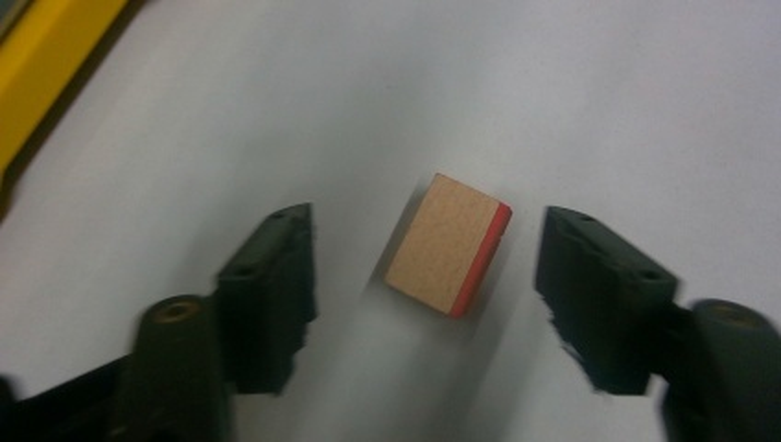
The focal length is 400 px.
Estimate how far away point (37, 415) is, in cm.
5.7
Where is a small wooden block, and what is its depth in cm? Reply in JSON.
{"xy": [448, 245], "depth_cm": 11.1}
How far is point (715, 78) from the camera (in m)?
0.132
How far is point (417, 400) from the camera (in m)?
0.118
